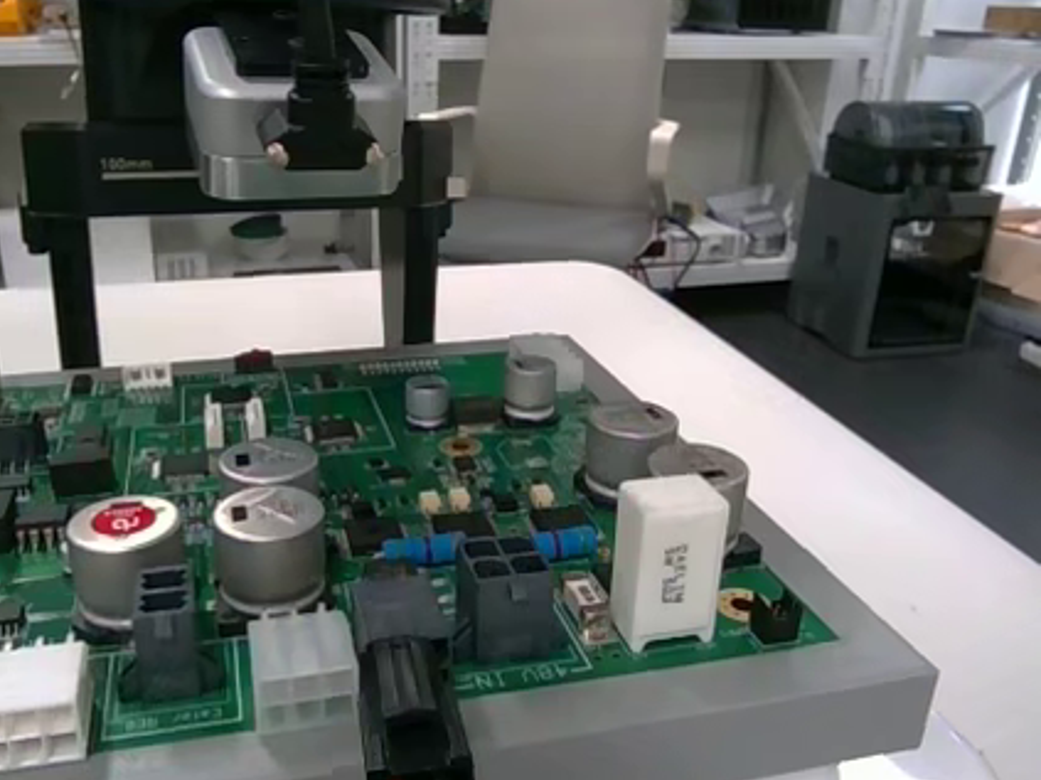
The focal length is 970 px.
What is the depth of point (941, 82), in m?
3.026
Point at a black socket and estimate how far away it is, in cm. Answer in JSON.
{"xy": [397, 601], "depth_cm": 13.9}
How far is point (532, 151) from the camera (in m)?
2.299
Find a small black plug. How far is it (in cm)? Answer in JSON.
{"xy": [407, 719], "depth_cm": 11.8}
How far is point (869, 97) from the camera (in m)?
2.908
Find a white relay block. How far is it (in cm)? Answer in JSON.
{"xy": [670, 557], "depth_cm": 14.1}
